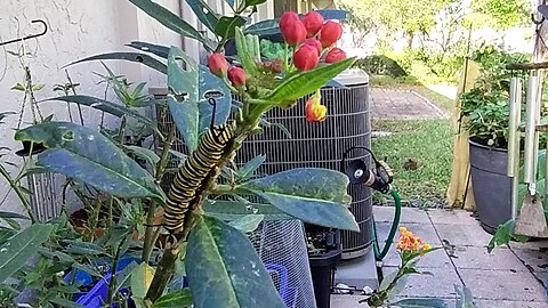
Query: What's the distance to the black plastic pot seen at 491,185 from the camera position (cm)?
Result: 320 centimetres
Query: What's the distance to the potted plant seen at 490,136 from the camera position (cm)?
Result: 324 centimetres
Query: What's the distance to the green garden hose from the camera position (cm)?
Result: 286 centimetres
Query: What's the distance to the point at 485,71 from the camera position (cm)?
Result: 345 centimetres
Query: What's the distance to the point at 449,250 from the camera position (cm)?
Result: 302 centimetres
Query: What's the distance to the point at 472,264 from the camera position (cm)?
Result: 290 centimetres
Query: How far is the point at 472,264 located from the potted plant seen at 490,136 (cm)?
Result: 58 centimetres
